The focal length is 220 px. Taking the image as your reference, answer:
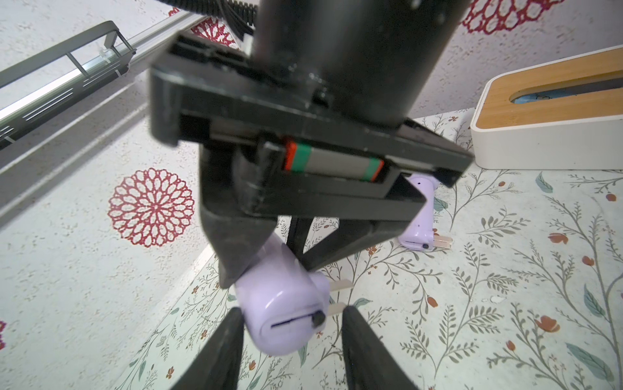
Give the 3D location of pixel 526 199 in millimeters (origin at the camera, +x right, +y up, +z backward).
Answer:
(258, -7, -245)

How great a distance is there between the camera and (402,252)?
0.282 metres

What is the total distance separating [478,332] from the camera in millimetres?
195

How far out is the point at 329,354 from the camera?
0.819 feet

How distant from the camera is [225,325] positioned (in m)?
0.080

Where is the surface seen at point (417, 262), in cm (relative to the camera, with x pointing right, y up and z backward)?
(14.6, -7.9, -26.4)

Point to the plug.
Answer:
(338, 308)

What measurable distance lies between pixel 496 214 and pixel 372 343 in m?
0.276

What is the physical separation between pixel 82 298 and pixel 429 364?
580 mm

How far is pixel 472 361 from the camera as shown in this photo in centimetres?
18.6

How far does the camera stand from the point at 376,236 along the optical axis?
8.4 centimetres

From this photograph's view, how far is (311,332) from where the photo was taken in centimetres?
9.9

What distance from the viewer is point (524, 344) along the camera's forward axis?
176 millimetres

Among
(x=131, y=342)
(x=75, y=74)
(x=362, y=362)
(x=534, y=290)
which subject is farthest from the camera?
(x=131, y=342)

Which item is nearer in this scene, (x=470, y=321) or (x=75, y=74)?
(x=470, y=321)

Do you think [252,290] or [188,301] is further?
[188,301]

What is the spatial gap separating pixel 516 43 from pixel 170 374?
0.759 m

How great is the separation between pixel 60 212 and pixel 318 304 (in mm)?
535
